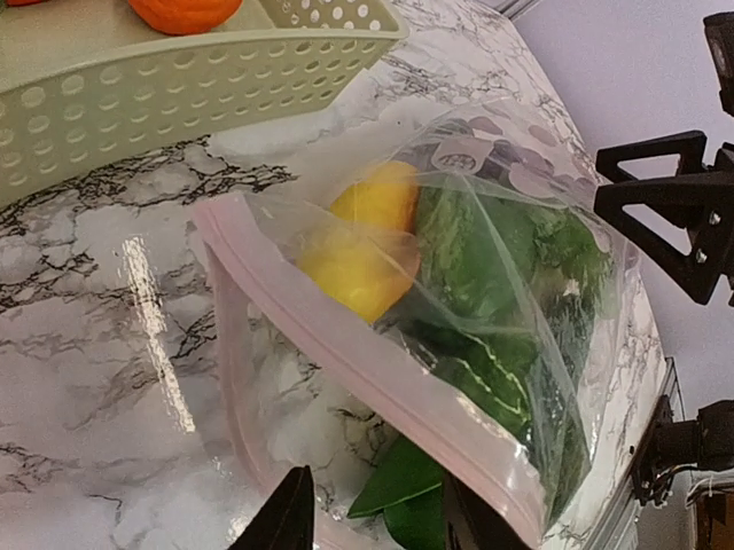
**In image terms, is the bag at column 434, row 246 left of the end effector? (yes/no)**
no

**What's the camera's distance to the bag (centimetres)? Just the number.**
17.7

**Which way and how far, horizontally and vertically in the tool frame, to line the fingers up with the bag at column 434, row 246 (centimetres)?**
2.6 to the right; 3.0 up

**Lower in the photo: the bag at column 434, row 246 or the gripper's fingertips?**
the gripper's fingertips

